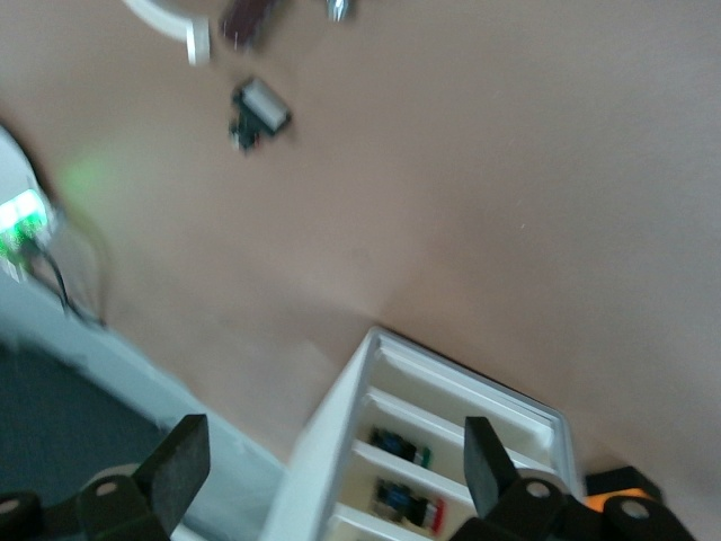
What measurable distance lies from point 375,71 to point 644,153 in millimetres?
230

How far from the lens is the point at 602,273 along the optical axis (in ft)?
1.406

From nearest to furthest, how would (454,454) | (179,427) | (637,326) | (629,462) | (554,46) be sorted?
(179,427) → (554,46) → (637,326) → (454,454) → (629,462)

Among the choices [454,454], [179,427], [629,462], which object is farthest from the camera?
[629,462]

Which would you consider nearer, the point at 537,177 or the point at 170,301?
the point at 537,177

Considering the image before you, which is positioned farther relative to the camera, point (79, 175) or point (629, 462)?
point (629, 462)

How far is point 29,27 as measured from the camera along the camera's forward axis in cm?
42.6

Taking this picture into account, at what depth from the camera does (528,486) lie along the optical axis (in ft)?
0.351

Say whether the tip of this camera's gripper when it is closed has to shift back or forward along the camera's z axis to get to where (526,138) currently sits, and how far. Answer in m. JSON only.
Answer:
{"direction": "forward", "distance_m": 0.203}

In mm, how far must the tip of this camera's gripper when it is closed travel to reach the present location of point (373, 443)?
397

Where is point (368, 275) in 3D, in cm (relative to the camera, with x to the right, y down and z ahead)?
(0.6, 0.0, 51.2)

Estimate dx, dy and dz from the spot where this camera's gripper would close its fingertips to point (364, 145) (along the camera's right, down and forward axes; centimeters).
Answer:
(1.1, -18.4, 24.7)

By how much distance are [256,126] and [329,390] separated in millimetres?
425

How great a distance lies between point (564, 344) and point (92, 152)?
590mm

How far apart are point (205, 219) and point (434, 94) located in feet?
1.011

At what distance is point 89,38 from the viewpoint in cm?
41.6

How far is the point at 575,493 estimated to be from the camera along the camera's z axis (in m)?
0.519

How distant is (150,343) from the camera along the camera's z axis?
73.7 cm

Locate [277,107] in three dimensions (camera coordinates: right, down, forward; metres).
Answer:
(-0.079, -0.154, 0.400)

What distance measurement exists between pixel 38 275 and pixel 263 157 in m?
0.512

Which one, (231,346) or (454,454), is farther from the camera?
(231,346)

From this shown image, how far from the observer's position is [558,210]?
0.400 meters

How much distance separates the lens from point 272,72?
390mm

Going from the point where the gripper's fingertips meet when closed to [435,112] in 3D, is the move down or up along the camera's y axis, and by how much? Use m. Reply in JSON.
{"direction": "up", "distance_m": 0.203}

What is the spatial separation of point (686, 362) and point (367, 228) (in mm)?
375

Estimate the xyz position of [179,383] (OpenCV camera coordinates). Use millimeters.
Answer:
(-339, 199, 798)

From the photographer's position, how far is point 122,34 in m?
0.405
